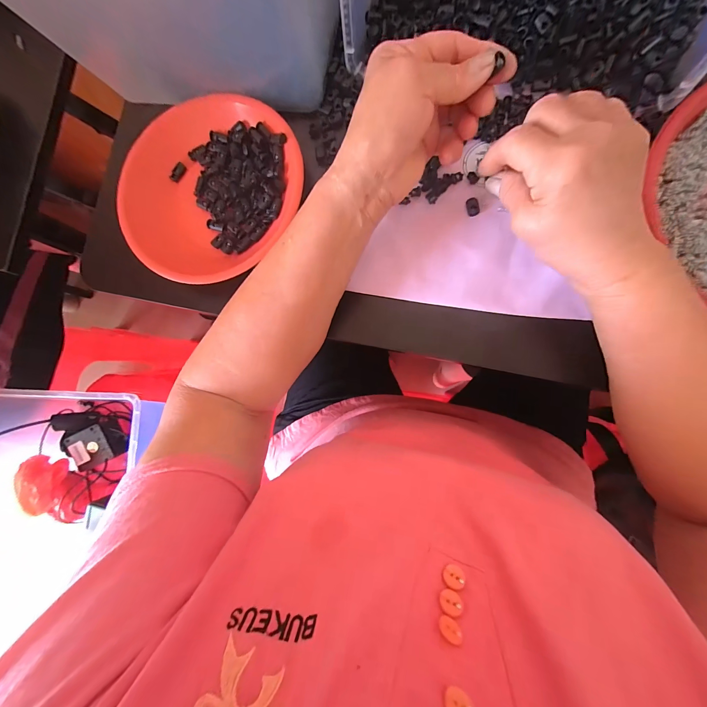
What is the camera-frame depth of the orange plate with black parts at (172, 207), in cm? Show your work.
Edges: (206, 95), (206, 285)
Actual size across the view ≈ 19.9 cm
Size in the image = 285 - 95 = 190 px
Focal length ≈ 300 px
Depth = focal length · actual size / size in the image = 300 · 19.9 / 190 = 31.4 cm
